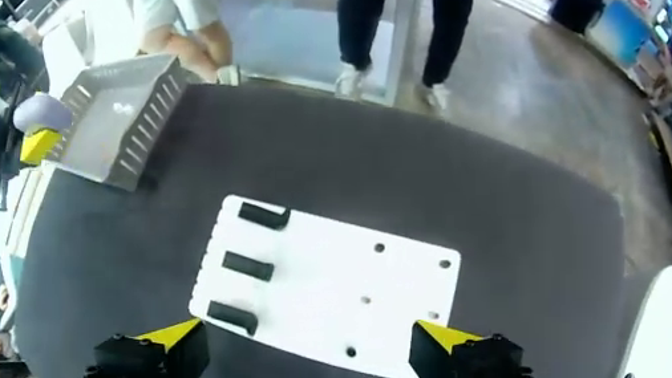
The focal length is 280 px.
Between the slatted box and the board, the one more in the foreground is the board.
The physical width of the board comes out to 15.9 cm.
